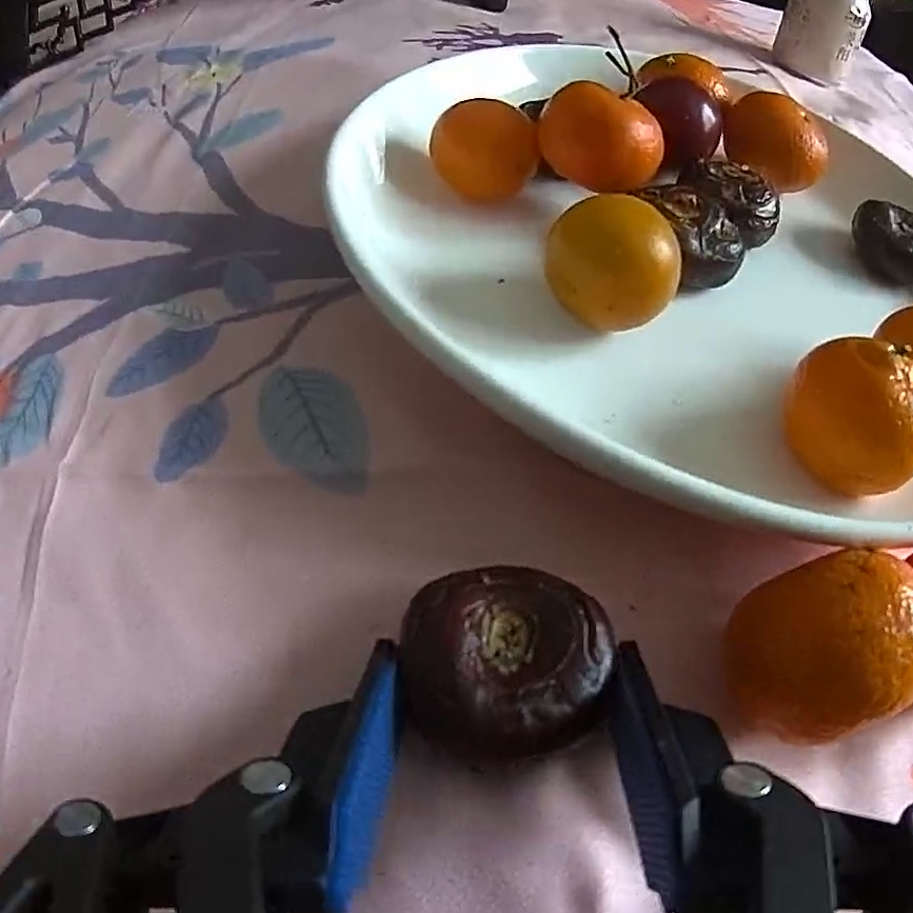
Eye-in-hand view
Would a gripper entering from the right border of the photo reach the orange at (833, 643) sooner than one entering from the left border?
Yes
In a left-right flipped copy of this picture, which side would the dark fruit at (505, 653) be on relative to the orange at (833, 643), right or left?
Right
